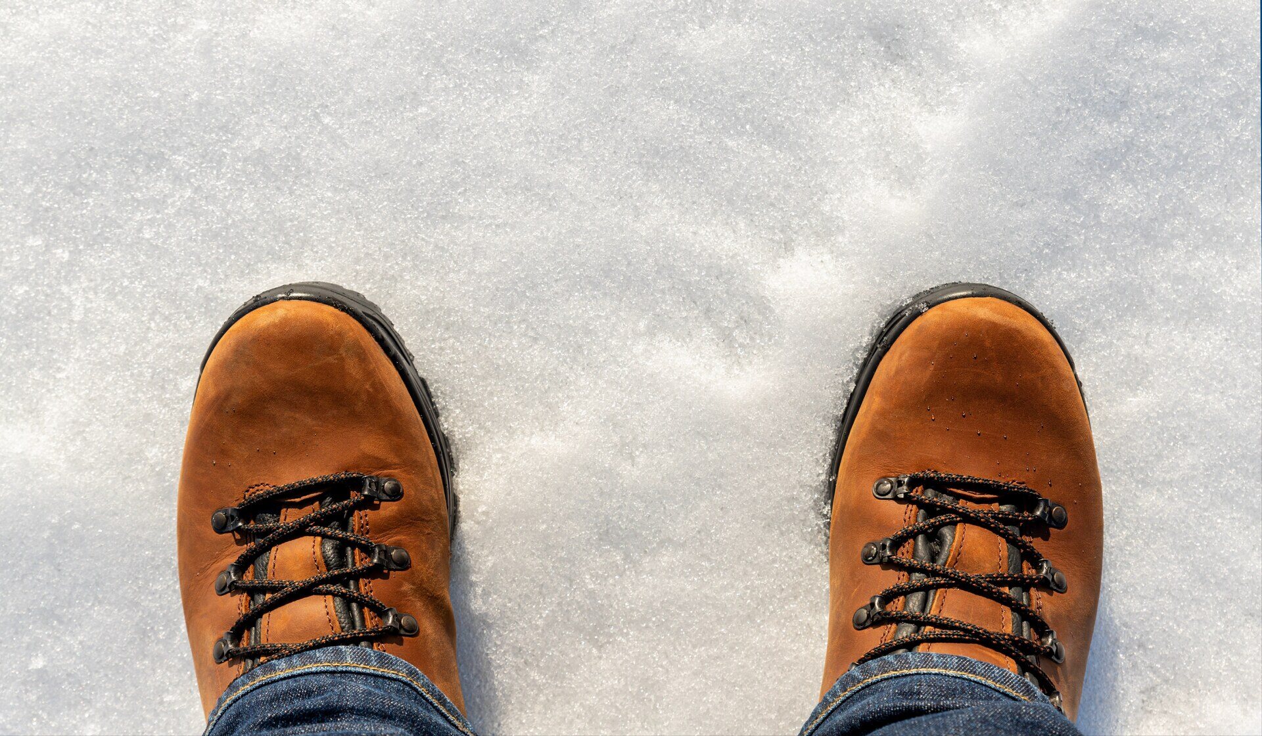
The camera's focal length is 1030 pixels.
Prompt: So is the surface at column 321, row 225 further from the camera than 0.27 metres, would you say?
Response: Yes

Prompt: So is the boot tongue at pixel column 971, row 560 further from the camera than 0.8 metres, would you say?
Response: No

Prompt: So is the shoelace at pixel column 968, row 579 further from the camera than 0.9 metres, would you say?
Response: No

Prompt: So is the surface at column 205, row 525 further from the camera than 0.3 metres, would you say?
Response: Yes

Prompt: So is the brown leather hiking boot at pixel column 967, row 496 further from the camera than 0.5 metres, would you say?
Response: No

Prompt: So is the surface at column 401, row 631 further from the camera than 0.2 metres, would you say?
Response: Yes

